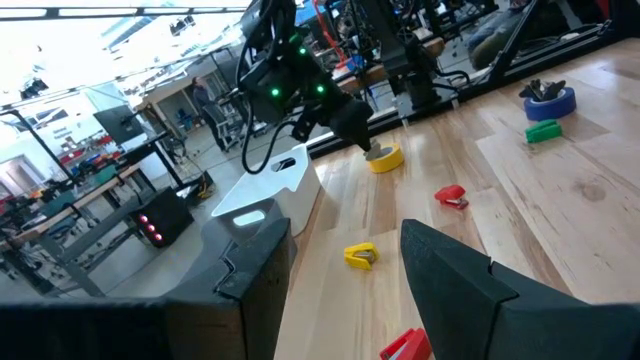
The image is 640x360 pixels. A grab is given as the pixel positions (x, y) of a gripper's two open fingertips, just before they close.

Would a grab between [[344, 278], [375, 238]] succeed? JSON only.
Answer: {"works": true}

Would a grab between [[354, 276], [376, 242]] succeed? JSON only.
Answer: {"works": true}

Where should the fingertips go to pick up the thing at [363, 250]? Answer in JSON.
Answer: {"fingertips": [[338, 256], [388, 258]]}

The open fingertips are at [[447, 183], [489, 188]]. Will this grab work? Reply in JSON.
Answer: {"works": false, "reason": "misses"}

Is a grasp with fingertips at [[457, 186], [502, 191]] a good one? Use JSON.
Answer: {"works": false, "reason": "misses"}

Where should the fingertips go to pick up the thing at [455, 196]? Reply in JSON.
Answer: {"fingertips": [[439, 213], [468, 184]]}

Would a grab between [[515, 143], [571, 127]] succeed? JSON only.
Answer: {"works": true}

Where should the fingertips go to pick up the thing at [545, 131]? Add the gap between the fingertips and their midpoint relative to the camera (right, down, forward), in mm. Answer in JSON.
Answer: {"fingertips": [[522, 139], [567, 131]], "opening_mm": 51, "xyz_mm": [299, -65, 433]}

